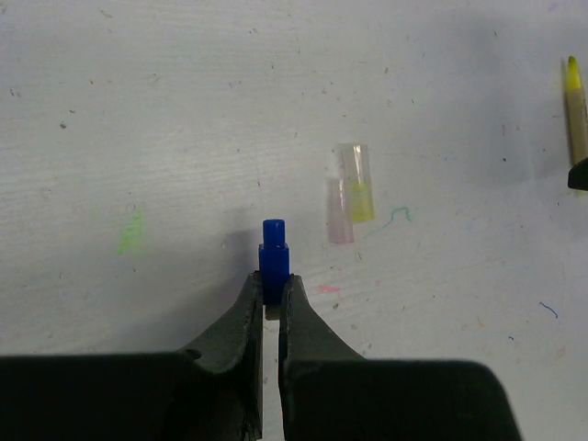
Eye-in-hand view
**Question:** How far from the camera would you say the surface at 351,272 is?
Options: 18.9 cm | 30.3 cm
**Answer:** 18.9 cm

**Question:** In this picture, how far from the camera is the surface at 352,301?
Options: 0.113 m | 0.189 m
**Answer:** 0.189 m

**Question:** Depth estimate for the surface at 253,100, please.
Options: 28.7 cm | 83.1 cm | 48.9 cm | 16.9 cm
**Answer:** 16.9 cm

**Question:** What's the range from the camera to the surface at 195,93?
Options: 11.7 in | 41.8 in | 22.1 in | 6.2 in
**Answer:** 6.2 in

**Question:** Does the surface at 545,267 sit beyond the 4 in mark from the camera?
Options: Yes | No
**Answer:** Yes

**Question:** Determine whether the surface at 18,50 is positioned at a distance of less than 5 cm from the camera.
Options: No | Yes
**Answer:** No

